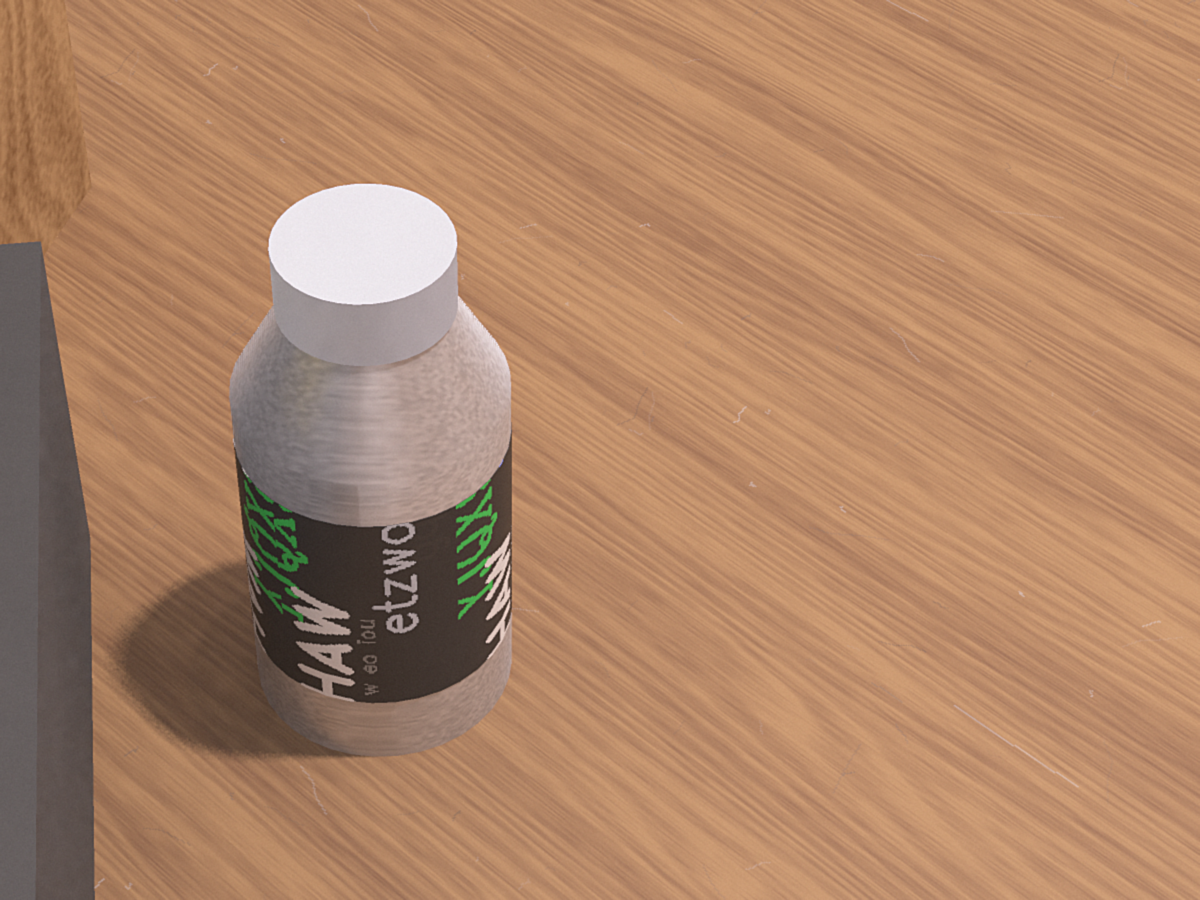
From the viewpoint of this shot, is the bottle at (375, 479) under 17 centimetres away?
No.

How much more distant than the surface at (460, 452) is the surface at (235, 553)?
7.9 centimetres.

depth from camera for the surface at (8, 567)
39.4 centimetres.

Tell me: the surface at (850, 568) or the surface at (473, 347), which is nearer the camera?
The surface at (473, 347).

